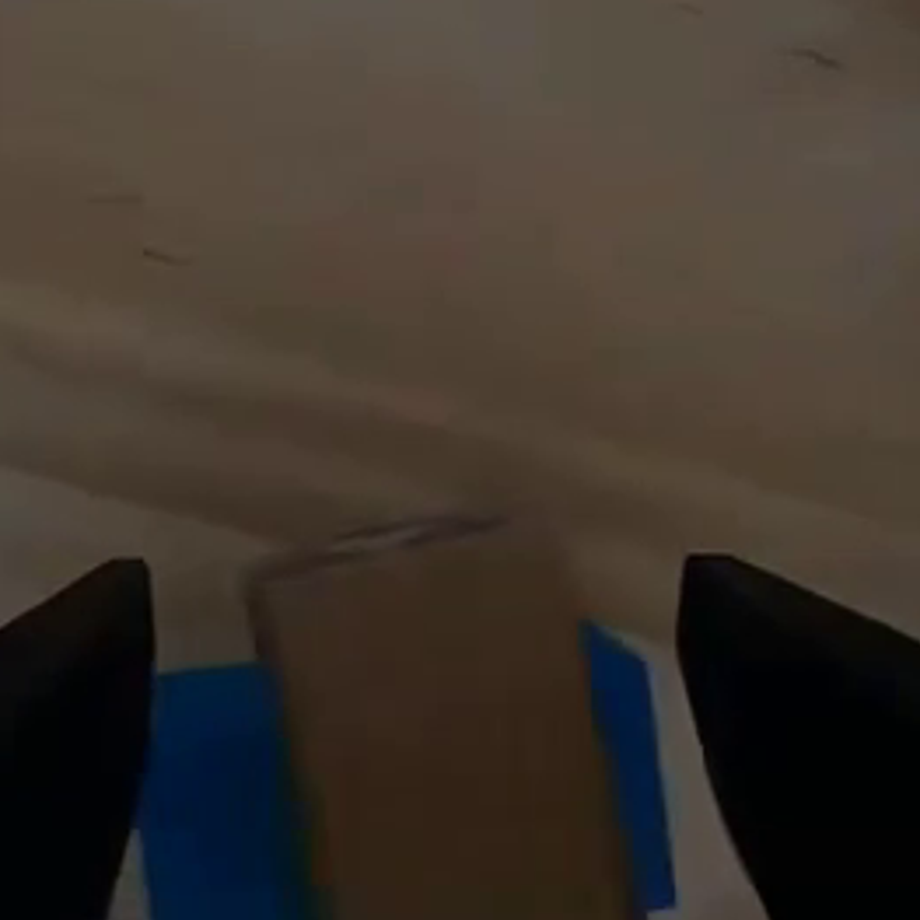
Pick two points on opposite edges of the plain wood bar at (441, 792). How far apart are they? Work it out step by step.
Real span ≈ 2.4 cm
Edges: (304, 823), (605, 756)
Span in pixels = √((605 - 304)² + (823 - 756)²) = 308 px
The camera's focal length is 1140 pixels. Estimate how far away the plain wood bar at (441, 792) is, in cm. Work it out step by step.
Distance from the camera = focal length · real span / span in pixels = 1140 · 2.4 / 308 = 8.9 cm
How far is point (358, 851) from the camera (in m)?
0.089
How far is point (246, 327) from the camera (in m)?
0.158
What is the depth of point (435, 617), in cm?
8.8
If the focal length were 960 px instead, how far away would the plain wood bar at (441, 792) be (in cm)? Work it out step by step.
Distance from the camera = focal length · real span / span in pixels = 960 · 2.4 / 308 = 7.5 cm
